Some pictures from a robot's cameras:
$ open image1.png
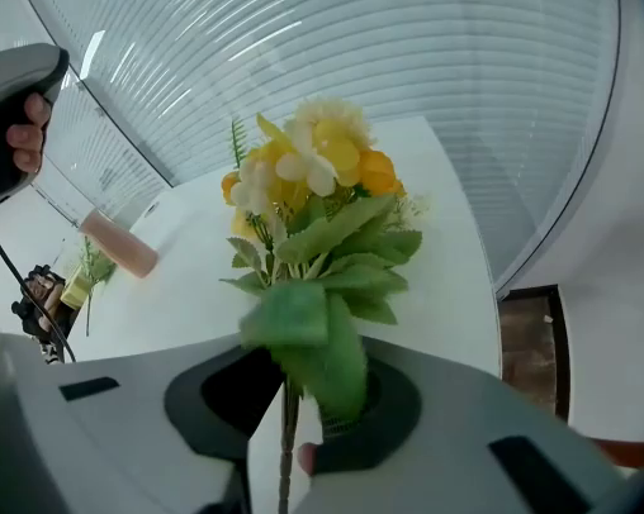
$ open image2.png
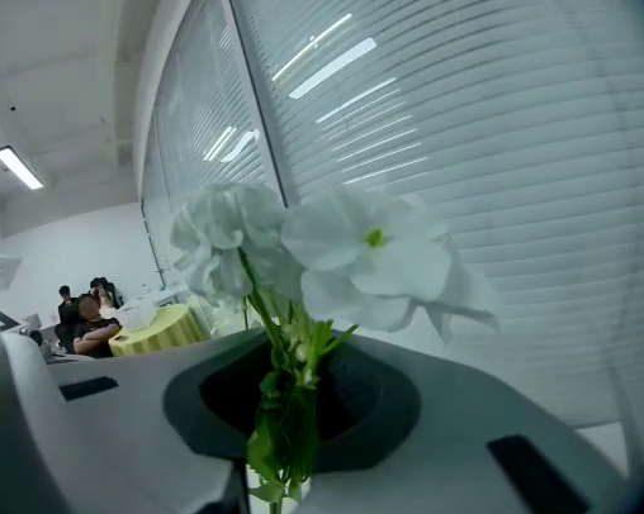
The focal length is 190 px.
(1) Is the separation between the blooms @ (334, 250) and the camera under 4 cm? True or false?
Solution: false
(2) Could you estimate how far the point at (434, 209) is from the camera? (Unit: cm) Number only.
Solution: 24.5
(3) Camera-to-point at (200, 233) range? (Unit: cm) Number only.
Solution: 7.5
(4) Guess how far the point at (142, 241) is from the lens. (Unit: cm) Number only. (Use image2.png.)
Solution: 257.5
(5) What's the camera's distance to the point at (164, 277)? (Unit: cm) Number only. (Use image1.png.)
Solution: 22.8
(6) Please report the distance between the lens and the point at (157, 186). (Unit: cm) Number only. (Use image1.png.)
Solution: 49.6
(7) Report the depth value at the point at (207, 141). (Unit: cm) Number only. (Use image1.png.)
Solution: 34.2
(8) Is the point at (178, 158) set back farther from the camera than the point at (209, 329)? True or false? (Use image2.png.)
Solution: false
